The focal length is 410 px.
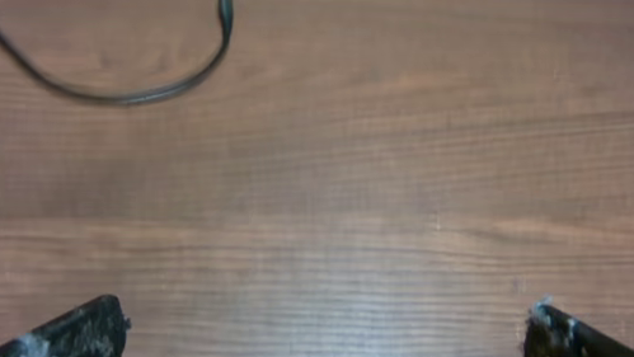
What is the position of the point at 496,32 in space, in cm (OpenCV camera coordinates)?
(15.6, -12.7, 35.1)

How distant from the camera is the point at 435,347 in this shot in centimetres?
18.7

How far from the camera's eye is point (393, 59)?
31.0cm

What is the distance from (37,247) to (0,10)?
0.633ft

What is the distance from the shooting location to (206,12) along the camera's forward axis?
31.3cm

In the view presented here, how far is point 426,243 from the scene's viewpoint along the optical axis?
219mm

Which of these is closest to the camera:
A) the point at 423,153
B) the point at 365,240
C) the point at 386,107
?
the point at 365,240

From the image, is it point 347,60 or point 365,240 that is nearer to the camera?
point 365,240

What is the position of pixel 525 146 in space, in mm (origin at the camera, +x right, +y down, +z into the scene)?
(140, -21, 272)

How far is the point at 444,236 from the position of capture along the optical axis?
0.223 metres

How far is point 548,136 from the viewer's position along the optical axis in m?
0.281

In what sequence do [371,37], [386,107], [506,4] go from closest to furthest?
[386,107] < [371,37] < [506,4]

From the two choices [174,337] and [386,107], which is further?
[386,107]

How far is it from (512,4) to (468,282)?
302 millimetres

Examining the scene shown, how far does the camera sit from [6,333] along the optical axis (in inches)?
6.70

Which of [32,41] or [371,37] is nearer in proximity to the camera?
[32,41]

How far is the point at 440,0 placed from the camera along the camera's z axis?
0.370 m

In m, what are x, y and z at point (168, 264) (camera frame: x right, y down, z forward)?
(-0.069, 0.040, 0.195)

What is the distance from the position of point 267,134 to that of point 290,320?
112 millimetres

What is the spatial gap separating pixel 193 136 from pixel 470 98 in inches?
7.59

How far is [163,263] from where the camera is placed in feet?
0.641

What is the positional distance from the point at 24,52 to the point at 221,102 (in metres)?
0.129

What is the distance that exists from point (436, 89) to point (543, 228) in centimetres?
12.0
